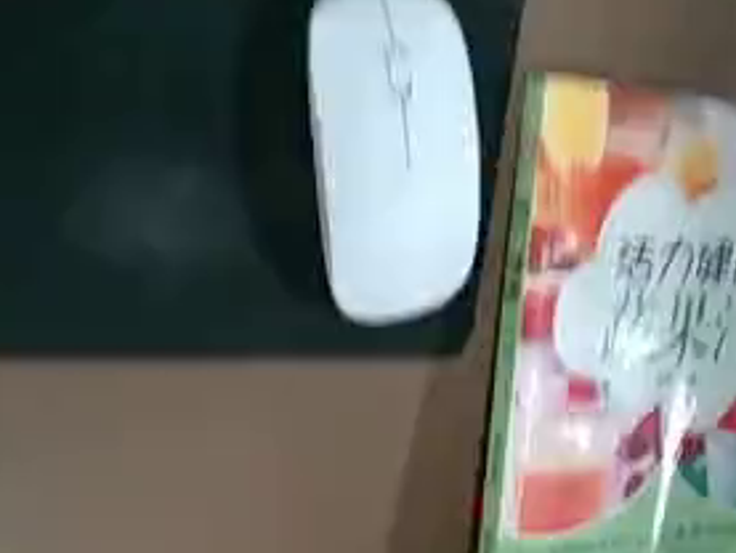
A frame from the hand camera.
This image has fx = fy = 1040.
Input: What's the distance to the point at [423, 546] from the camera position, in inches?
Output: 16.7 in
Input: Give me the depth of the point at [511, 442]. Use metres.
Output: 0.404 m
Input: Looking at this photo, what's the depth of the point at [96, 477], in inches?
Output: 14.2 in
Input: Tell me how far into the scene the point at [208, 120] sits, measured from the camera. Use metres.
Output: 0.346 m
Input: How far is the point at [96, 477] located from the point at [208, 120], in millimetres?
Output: 125 mm
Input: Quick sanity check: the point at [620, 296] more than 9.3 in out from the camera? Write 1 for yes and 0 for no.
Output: 1
